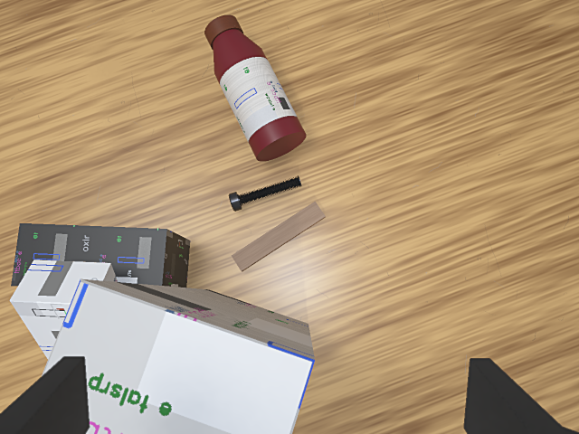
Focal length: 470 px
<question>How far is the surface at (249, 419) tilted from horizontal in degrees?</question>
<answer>0°</answer>
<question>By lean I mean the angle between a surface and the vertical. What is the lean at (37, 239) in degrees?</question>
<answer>90°</answer>
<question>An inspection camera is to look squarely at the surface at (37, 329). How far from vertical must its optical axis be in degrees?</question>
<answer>52°</answer>
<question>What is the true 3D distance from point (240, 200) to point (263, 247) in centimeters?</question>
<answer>4.3 centimetres</answer>
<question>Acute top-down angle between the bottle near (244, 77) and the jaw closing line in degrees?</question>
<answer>64°</answer>
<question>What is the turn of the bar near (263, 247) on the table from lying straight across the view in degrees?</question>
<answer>33°</answer>
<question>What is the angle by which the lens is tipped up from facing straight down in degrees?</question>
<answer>10°</answer>
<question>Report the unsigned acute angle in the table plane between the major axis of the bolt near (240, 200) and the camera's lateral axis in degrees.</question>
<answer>18°</answer>
